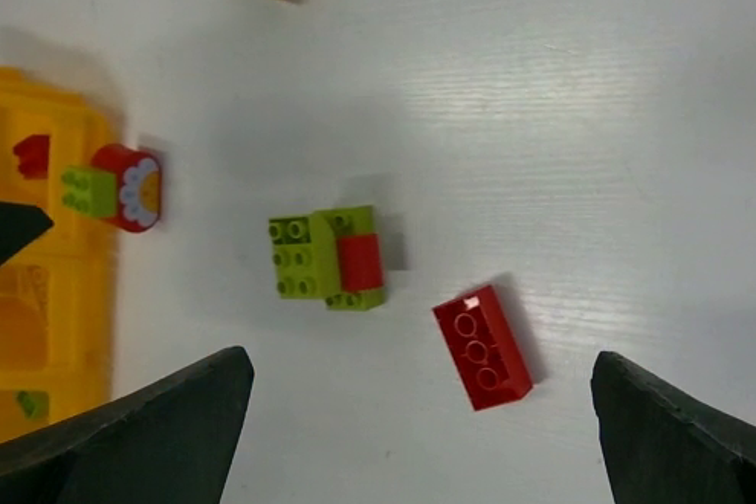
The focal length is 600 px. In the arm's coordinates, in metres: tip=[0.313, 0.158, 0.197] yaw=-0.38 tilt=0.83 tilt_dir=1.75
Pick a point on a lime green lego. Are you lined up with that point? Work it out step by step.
Lime green lego: at (89, 187)
Spot straight below the gripper: (617, 265)
Offset right in the picture ≈ -0.353 m
Offset up in the picture ≈ 0.038 m
Picture right, in the arm's axes = (cos(yaw), sin(yaw)) = (cos(-0.38), sin(-0.38)) = (0.929, -0.371)
Picture up, in the arm's axes = (-sin(yaw), cos(yaw)) = (0.371, 0.929)
Move = offset right · picture right + offset up · picture up = -0.353 · (0.929, -0.371) + 0.038 · (0.371, 0.929) = (-0.314, 0.166) m
New position = tip + move = (0.313, 0.158) + (-0.314, 0.166) = (-0.001, 0.324) m
Distance to move = √((-0.314)² + 0.166²) = 0.355 m
Lined up (within 0.02 m)? 0.355 ≥ 0.02, so no
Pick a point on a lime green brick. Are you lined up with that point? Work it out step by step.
Lime green brick: at (303, 243)
Spot straight below the gripper: (617, 265)
Offset right in the picture ≈ -0.155 m
Offset up in the picture ≈ 0.008 m
Picture right, in the arm's axes = (cos(yaw), sin(yaw)) = (cos(-0.38), sin(-0.38)) = (0.929, -0.371)
Picture up, in the arm's axes = (-sin(yaw), cos(yaw)) = (0.371, 0.929)
Move = offset right · picture right + offset up · picture up = -0.155 · (0.929, -0.371) + 0.008 · (0.371, 0.929) = (-0.141, 0.065) m
New position = tip + move = (0.313, 0.158) + (-0.141, 0.065) = (0.172, 0.223) m
Distance to move = √((-0.141)² + 0.065²) = 0.155 m
Lined up (within 0.02 m)? 0.155 ≥ 0.02, so no
